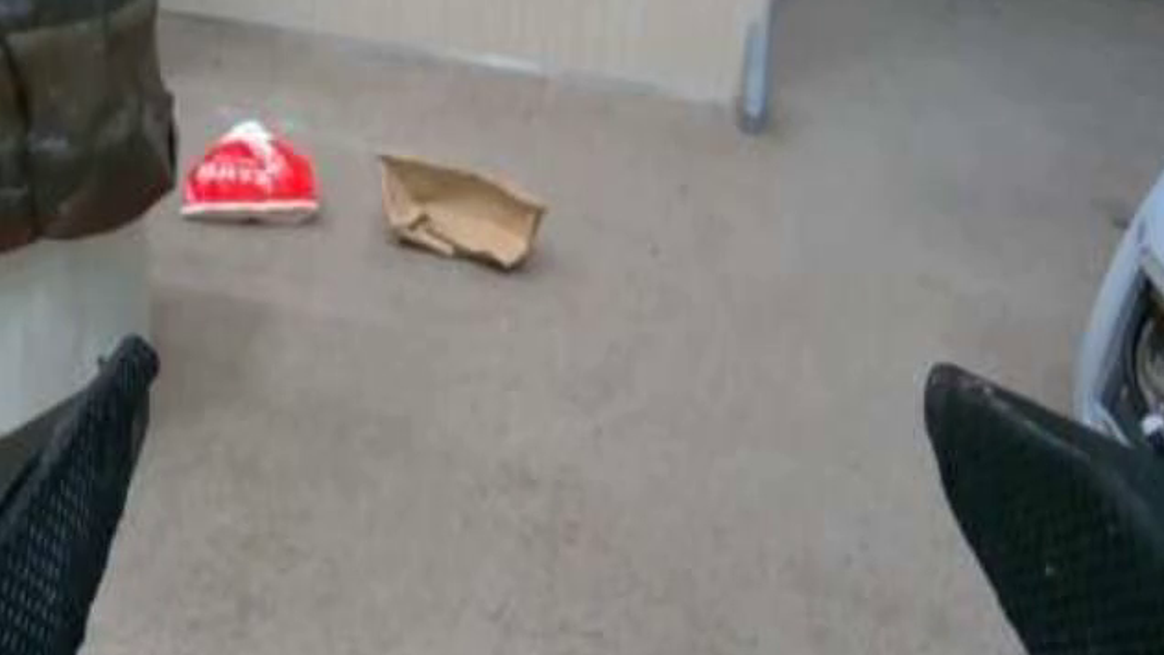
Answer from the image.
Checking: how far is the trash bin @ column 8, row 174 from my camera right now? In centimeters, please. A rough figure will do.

63 cm

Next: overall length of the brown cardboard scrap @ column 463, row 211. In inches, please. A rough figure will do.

7 in

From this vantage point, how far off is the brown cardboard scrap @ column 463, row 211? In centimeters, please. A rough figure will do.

103 cm

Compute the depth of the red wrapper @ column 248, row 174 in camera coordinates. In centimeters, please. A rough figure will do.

107 cm

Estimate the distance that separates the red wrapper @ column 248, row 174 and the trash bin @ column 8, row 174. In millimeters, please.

451 mm

